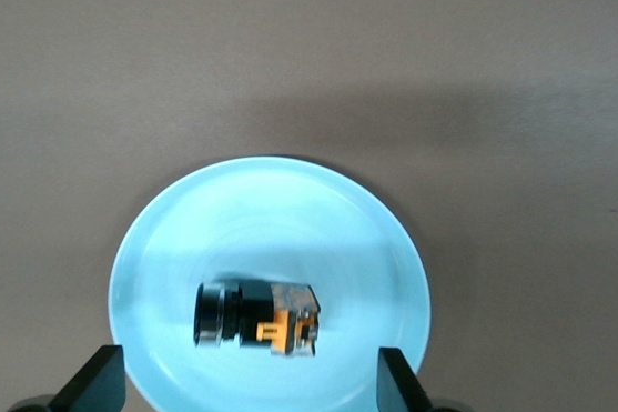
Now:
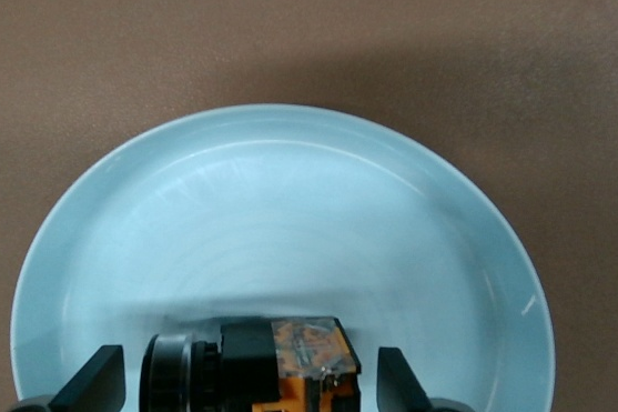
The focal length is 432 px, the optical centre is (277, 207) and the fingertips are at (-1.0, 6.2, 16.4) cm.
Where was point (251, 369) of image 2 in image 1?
[259, 305]
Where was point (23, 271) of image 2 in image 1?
[125, 239]
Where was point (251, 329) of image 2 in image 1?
[258, 285]
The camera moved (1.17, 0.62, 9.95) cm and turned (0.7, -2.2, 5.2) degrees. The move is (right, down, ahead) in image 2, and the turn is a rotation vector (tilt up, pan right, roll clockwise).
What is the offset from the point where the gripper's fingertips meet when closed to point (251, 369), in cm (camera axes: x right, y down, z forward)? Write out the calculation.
Same point in image 1: (259, 305)
Lens distortion: small
With the camera's turn undone = (259, 305) rotated by (-0.7, 2.2, -5.2) degrees = (285, 311)
Parallax in y = 311 − 369 = -58 px
Pixels from centre = 311 − 207 = 104 px
Depth = (focal length × move down − pixels from centre × move ahead) / parallax = (432 × 0.62 − 104 × 9.95) / (-58) = (267.84 − 1034.8) / (-58) = -766.96 / (-58) = 13.2 cm
Right of the camera = (x − centre x) × depth / focal length = (251 − 277) × 13.2 / 432 = -0.8 cm
Down from the camera = (y − centre y) × depth / focal length = (369 − 207) × 13.2 / 432 = 5.0 cm
From the fingertips = (right, down, depth) − fingertips = (-0.8, 5.0, 13.2) − (-1.0, 6.2, 16.4) = (0.2, -1.2, -3.2) cm
Between the fingers? maybe
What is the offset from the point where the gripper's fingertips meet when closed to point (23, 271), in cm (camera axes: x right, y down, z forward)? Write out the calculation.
Same point in image 1: (125, 239)
Lens distortion: small
With the camera's turn undone = (125, 239) rotated by (-0.7, 2.2, -5.2) degrees = (147, 257)
Parallax in x = 147 − 23 = 124 px
Pixels from centre = 147 − 277 = -130 px
Depth = (focal length × move right − pixels from centre × move ahead) / parallax = (432 × 1.17 − (-130) × 9.95) / 124 = (505.44 − (-1293.5)) / 124 = 1798.94 / 124 = 14.5 cm
Right of the camera = (x − centre x) × depth / focal length = (23 − 277) × 14.5 / 432 = -8.5 cm
Down from the camera = (y − centre y) × depth / focal length = (271 − 207) × 14.5 / 432 = 2.1 cm
From the fingertips = (right, down, depth) − fingertips = (-8.5, 2.1, 14.5) − (-1.0, 6.2, 16.4) = (-7.5, -4.1, -1.9) cm
Between the fingers? no
